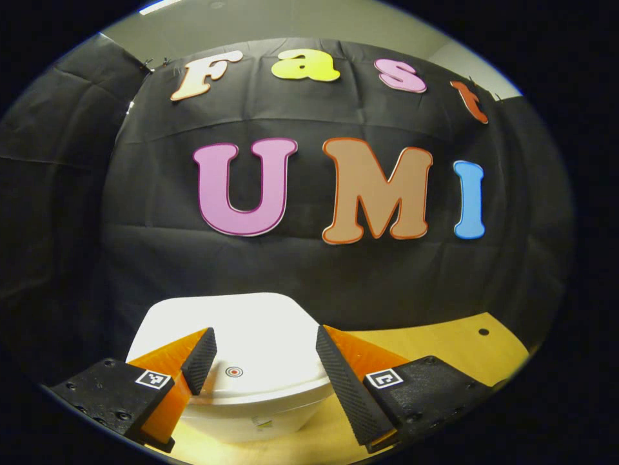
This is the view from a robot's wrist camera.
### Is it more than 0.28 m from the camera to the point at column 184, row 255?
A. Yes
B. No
A

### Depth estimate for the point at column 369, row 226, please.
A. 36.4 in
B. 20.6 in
B

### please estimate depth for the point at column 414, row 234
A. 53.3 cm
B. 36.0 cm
A

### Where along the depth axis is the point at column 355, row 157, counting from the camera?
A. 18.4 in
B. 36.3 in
A

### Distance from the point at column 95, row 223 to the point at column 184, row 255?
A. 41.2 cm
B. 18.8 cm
A

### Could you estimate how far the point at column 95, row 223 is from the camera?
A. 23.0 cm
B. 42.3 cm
B

